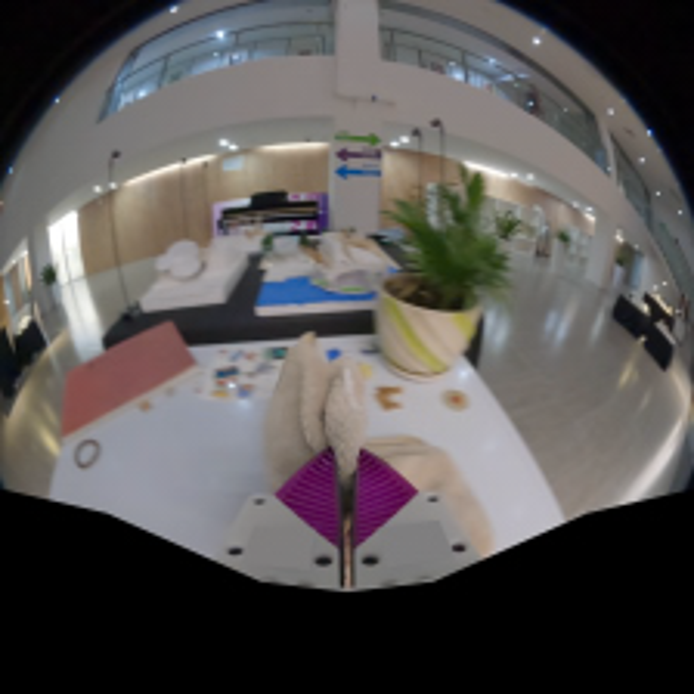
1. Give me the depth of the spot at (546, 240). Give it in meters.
roughly 5.129 m
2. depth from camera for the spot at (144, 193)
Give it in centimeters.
roughly 376.9 cm
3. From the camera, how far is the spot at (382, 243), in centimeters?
roughly 144.4 cm
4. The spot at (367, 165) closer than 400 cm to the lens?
yep
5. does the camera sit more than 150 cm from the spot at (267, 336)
nope
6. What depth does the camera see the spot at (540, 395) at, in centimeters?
roughly 155.8 cm
